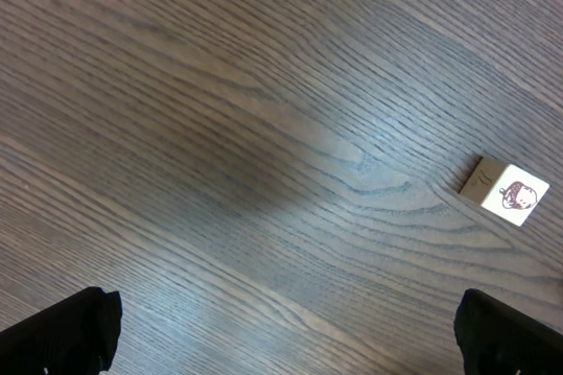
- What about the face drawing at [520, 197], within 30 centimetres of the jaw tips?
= yes
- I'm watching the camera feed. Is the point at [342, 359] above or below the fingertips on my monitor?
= below
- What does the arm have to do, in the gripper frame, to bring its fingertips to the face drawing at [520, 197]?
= 15.1 centimetres right, 2.4 centimetres down and 11.2 centimetres forward
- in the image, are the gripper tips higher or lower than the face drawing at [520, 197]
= lower
